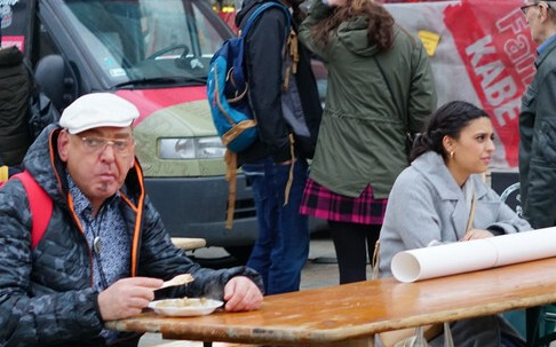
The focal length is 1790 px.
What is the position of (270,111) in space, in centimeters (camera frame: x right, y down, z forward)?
(-4, -30, 876)

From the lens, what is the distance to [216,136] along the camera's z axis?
1220 cm

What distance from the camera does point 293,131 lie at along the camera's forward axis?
888 cm

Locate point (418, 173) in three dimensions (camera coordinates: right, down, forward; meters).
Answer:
(0.50, 0.00, 6.42)

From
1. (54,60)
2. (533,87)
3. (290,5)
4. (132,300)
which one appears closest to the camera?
(132,300)

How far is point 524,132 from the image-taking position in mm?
7661

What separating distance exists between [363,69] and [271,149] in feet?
2.03

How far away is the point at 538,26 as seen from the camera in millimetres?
7507

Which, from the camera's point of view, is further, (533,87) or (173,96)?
(173,96)

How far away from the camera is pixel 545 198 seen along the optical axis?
7.37 m

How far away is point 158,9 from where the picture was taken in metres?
13.3

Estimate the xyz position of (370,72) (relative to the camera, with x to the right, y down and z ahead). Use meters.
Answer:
(0.44, -0.48, 8.57)

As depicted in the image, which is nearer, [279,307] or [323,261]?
[279,307]

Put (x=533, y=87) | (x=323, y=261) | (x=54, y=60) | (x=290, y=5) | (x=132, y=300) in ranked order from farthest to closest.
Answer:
(x=323, y=261) > (x=54, y=60) > (x=290, y=5) > (x=533, y=87) > (x=132, y=300)

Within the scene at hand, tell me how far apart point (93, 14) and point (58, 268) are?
7668 millimetres

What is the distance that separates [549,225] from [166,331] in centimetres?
262

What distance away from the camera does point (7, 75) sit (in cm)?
1095

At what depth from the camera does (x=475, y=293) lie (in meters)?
5.58

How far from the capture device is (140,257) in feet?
18.8

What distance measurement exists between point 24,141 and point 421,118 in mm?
3227

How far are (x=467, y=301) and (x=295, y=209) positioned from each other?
3.53 metres

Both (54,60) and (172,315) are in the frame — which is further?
(54,60)

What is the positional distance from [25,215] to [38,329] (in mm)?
359
